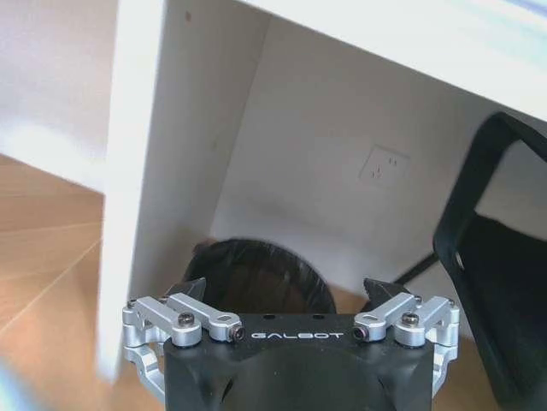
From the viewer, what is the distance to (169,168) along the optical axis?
16.57 inches

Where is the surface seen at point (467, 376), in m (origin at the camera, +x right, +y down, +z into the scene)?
(0.485, 0.412, 0.814)

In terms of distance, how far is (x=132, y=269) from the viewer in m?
0.428

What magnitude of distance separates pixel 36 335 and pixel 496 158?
0.764 m

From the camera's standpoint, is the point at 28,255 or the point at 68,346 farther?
the point at 28,255

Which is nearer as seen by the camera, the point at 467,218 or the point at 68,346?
the point at 467,218

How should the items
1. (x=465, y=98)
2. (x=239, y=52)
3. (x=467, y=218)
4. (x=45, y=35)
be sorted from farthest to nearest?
1. (x=45, y=35)
2. (x=465, y=98)
3. (x=239, y=52)
4. (x=467, y=218)

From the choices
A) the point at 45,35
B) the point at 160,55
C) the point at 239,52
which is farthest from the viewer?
the point at 45,35

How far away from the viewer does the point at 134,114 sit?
314 millimetres

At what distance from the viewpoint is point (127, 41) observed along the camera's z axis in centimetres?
28.0

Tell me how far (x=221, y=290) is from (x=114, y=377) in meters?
0.217

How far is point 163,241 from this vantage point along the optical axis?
51.8 cm

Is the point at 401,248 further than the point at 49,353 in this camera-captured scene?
Yes

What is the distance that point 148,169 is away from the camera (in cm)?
35.5

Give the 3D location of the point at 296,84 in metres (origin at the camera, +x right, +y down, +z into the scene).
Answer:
(0.055, -0.258, 0.701)

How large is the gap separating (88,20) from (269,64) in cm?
40.0

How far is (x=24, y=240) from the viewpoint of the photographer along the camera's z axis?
69.4 centimetres

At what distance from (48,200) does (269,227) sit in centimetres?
54.6

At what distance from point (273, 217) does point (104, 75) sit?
0.517m

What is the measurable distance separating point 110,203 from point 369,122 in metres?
0.550

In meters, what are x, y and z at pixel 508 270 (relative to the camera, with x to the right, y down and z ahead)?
(0.334, 0.087, 0.466)

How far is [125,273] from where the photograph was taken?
42.3 centimetres

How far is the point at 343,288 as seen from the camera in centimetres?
93.6
